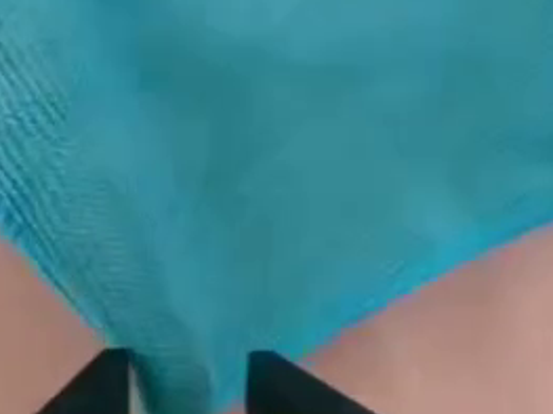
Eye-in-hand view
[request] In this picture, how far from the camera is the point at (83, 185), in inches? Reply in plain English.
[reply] In camera coordinates, the point at (83, 185) has a depth of 5.5 inches.
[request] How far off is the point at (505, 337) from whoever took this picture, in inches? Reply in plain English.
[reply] From the lens, the point at (505, 337) is about 6.1 inches away.
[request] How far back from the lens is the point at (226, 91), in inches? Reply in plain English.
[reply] Seen from the camera, the point at (226, 91) lies at a depth of 5.6 inches.
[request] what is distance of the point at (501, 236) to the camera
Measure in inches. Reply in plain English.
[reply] The point at (501, 236) is at a depth of 5.9 inches.
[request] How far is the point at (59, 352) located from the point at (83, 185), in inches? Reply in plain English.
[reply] The point at (83, 185) lies at a distance from the point at (59, 352) of about 1.5 inches.
